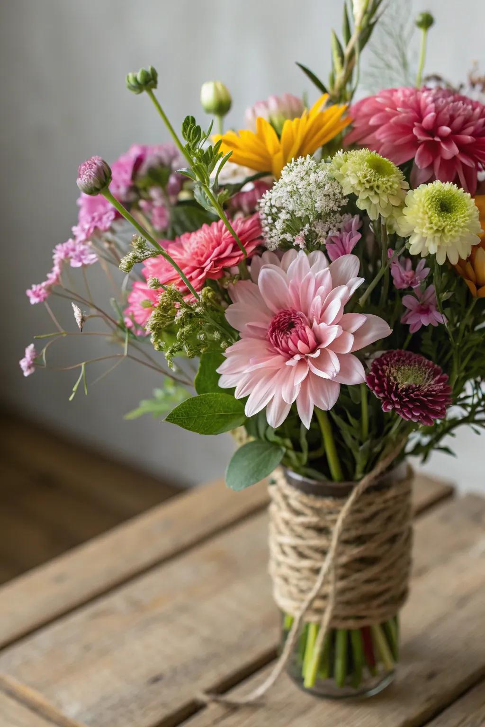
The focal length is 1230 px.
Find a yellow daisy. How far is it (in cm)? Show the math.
Pixel: (290, 139)
Edges: (230, 158), (347, 117)
Size in pixels = sqrt((347 - 230)^2 + (158 - 117)^2) = 124 px
Actual size: about 7.6 cm
Distance = focal length * actual size / size in pixels = 1230 * 7.6 / 124 = 75.4 cm
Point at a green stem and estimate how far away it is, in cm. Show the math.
Pixel: (148, 237)
Edges: (104, 189), (198, 297)
Size in pixels = sqrt((198 - 104)^2 + (297 - 189)^2) = 143 px
Actual size: about 8.2 cm
Distance = focal length * actual size / size in pixels = 1230 * 8.2 / 143 = 70.5 cm
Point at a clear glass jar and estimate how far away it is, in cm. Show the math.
Pixel: (342, 645)
Edges: (340, 484), (345, 698)
Size in pixels = sqrt((345 - 340)^2 + (698 - 484)^2) = 214 px
Actual size: about 15.3 cm
Distance = focal length * actual size / size in pixels = 1230 * 15.3 / 214 = 87.9 cm
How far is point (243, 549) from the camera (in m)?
1.090
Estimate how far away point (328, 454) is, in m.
0.802
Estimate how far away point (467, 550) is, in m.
1.075
